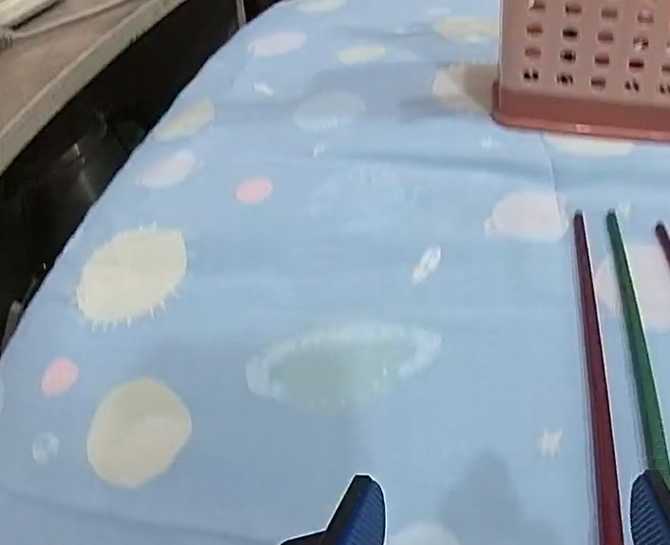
Along the viewing direction, how far away is the surface at <625, 449>? Don't use digits. One hundred seventy-four millimetres.
How much extra depth does the surface at <321, 44> have over the surface at <351, 420>? Don't use digits. Two hundred thirty-seven millimetres.
please estimate depth for the surface at <462, 210>
Don't use digits. Two hundred seventy-two millimetres.
the depth at the surface at <628, 51>? Don't use digits. Two hundred sixty-seven millimetres.
What depth does the camera see the surface at <222, 189> at? Don't use digits. Three hundred sixteen millimetres.
Where along the depth axis is the surface at <527, 187>, counting from the camera? Don't use digits. Two hundred seventy-seven millimetres.
